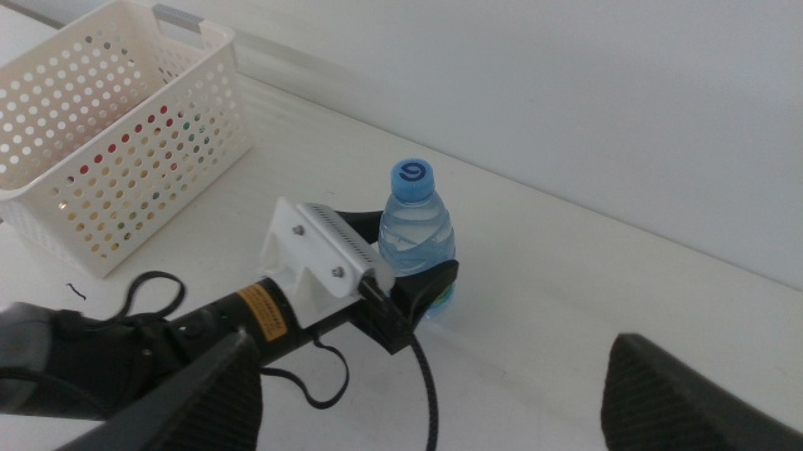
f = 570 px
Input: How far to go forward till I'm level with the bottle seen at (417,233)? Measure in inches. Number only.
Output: 12.0
